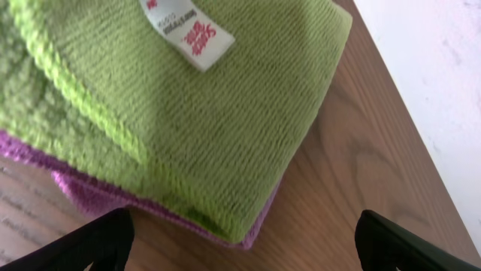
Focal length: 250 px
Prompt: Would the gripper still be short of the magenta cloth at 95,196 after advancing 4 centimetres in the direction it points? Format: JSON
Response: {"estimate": false}

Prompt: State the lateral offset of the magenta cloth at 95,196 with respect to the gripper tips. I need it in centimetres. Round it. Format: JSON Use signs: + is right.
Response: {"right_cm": -7}

